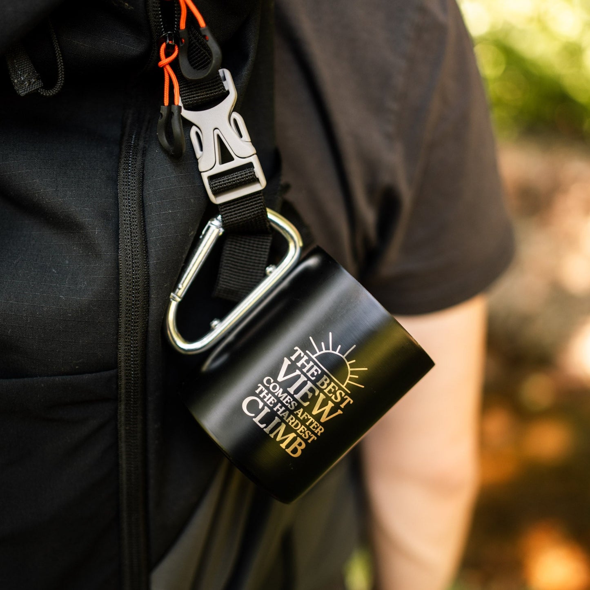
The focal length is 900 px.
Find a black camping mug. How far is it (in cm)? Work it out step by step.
Position in the image: (303, 377)
Endpoints: (230, 459), (374, 299)
Apparent size = √((374 - 230)² + (459 - 299)²) = 215 px
Actual size ≈ 8.6 cm
Depth = focal length × actual size / apparent size = 900 × 8.6 / 215 = 36.0 cm
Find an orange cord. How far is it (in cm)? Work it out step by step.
Position in the image: (169, 74)
Endpoints: (165, 43), (174, 104)
Apparent size = √((174 - 165)² + (104 - 43)²) = 62 px
Actual size ≈ 2.3 cm
Depth = focal length × actual size / apparent size = 900 × 2.3 / 62 = 33.4 cm
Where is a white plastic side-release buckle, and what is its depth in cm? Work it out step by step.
Position in the image: (230, 136)
Endpoints: (219, 70), (236, 198)
Apparent size = √((236 - 219)² + (198 - 70)²) = 129 px
Actual size ≈ 5.0 cm
Depth = focal length × actual size / apparent size = 900 × 5.0 / 129 = 34.9 cm
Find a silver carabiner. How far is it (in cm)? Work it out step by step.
Position in the image: (247, 301)
Endpoints: (170, 340), (291, 223)
Apparent size = √((291 - 170)² + (340 - 223)²) = 168 px
Actual size ≈ 6.9 cm
Depth = focal length × actual size / apparent size = 900 × 6.9 / 168 = 37.0 cm
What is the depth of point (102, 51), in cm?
33.4
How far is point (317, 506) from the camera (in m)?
0.490
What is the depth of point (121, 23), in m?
0.335
